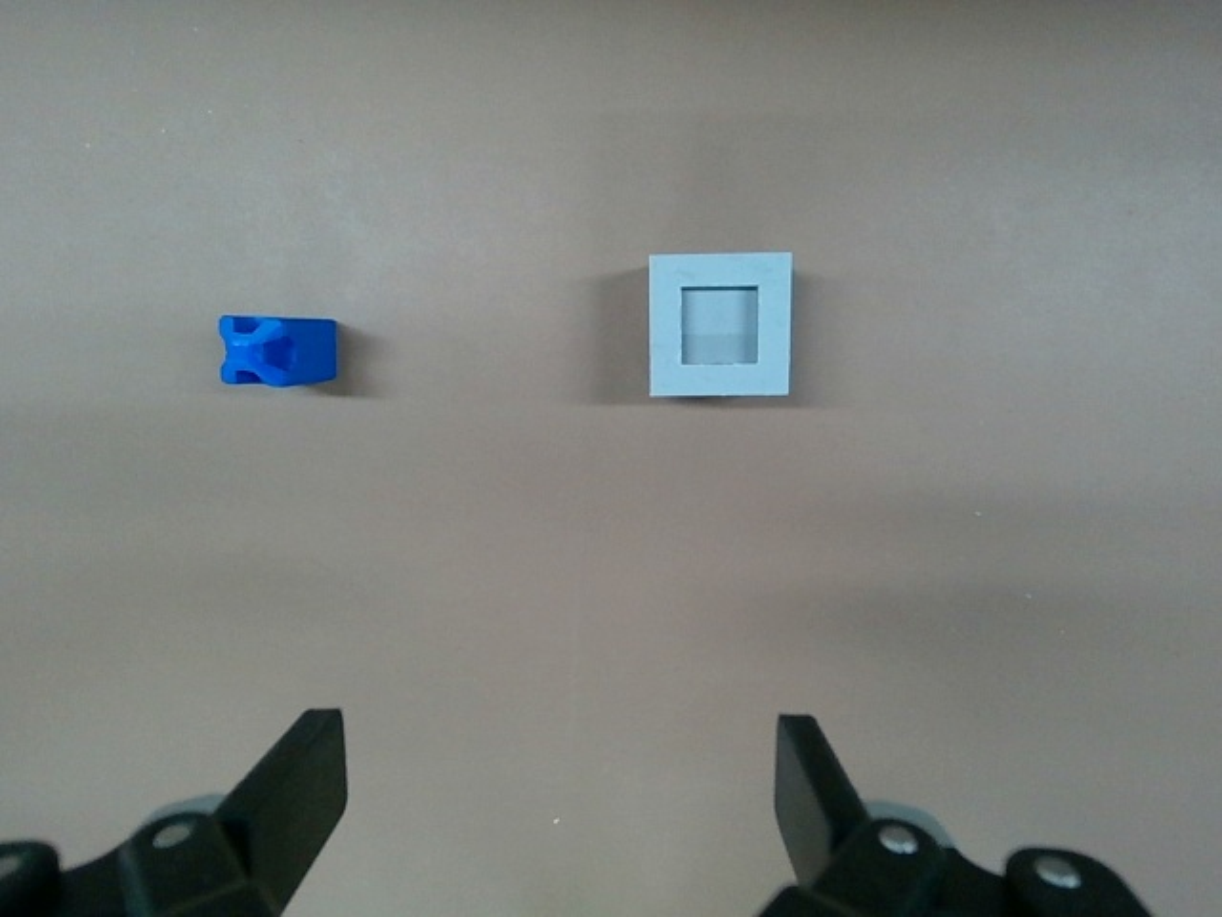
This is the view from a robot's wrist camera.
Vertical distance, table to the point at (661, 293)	3.2 inches.
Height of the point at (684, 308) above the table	2.8 inches.
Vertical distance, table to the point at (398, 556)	0.0 inches.
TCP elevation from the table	16.6 inches.
